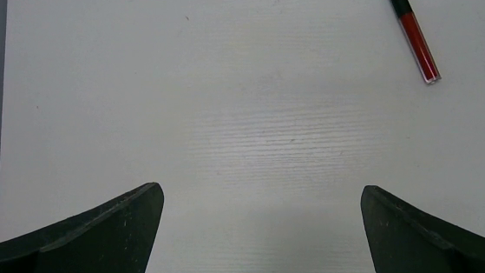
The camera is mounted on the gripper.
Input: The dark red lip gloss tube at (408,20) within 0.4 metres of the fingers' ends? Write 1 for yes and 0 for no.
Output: 1
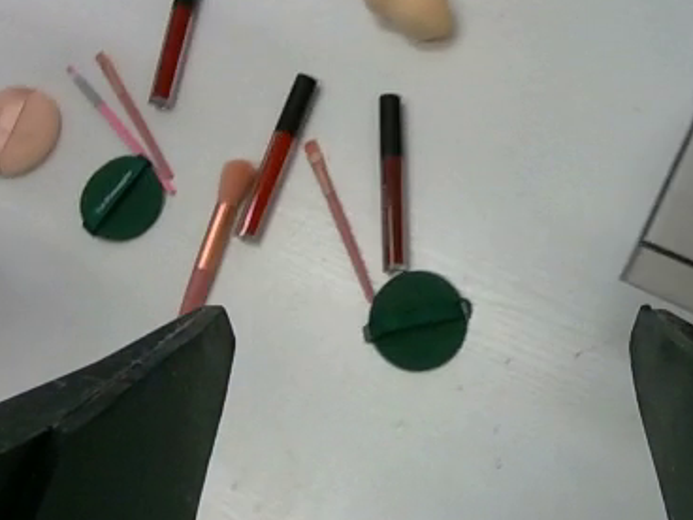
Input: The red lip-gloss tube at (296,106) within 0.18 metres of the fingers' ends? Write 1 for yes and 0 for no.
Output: 0
